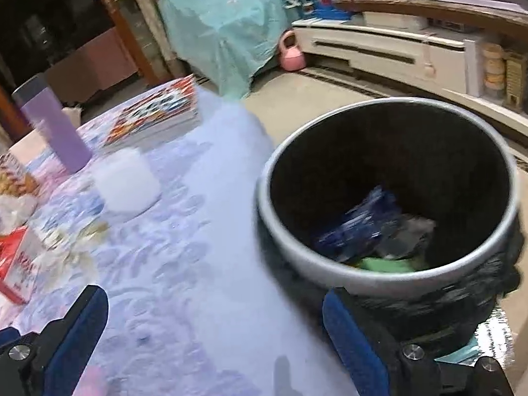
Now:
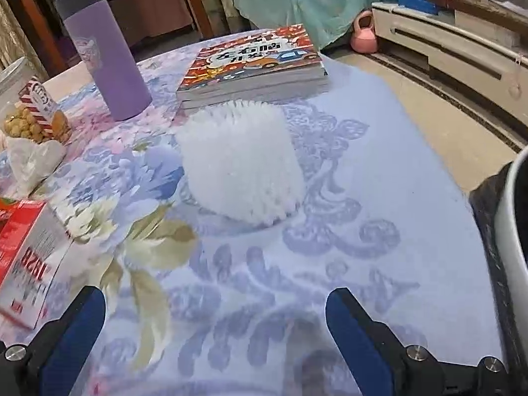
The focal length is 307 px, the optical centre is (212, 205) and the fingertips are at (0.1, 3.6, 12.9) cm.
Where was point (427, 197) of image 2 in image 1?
[230, 176]
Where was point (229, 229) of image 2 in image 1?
[125, 219]
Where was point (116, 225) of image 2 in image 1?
[71, 234]
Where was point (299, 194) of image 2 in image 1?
[158, 192]
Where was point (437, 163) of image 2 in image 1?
[249, 155]
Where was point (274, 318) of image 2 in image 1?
[141, 253]
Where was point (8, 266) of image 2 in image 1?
[11, 262]
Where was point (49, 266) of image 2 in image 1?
[35, 265]
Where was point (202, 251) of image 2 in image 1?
[112, 234]
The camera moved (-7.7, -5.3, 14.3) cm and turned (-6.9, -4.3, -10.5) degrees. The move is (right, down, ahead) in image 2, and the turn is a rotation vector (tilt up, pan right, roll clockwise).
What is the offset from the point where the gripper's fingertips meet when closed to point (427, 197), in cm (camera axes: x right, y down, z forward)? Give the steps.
Same point in image 1: (230, 176)
Lens distortion: too large to triangulate
Estimated depth ≈ 14.5 cm
Right of the camera ≈ 12.4 cm
Down from the camera ≈ -0.5 cm
From the fingertips = (right, down, depth) - fingertips = (12.4, -0.5, 14.5) - (0.1, 3.6, 12.9) = (12.3, -4.1, 1.6) cm
Between the fingers? no
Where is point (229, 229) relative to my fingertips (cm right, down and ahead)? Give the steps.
Same point in image 1: (125, 219)
Lens distortion: small
With the camera's turn undone = (125, 219) rotated by (6.9, 4.3, 10.5) degrees = (151, 168)
Parallax in x = 151 - 229 = -78 px
Pixels from centre = 151 - 212 = -61 px
Depth = (focal length · move right - pixels from centre · move ahead) / parallax = (307 · (-7.7) - (-61) · 14.3) / (-78) = (-2363.9 - (-872.3)) / (-78) = -1491.6 / (-78) = 19.1 cm
Right of the camera = (x - centre x) · depth / focal length = (229 - 212) · 19.1 / 307 = 1.1 cm
Down from the camera = (y - centre y) · depth / focal length = (229 - 205) · 19.1 / 307 = 1.5 cm
From the fingertips = (right, down, depth) - fingertips = (1.1, 1.5, 19.1) - (0.1, 3.6, 12.9) = (1.0, -2.1, 6.2) cm
Between the fingers? no
